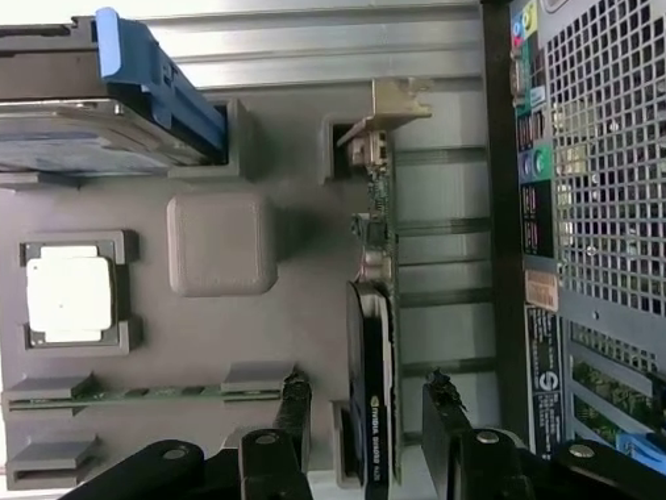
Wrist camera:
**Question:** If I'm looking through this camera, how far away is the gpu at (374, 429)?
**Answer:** It's about 0.212 meters away.

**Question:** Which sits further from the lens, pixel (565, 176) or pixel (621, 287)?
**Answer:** pixel (565, 176)

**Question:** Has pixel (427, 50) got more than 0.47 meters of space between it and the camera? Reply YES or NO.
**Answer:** NO.

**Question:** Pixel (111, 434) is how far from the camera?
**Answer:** Close to 0.286 meters.

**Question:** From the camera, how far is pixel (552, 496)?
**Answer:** It's roughly 0.093 meters from the lens.

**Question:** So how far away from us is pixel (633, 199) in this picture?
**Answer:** Estimated at 0.173 meters.

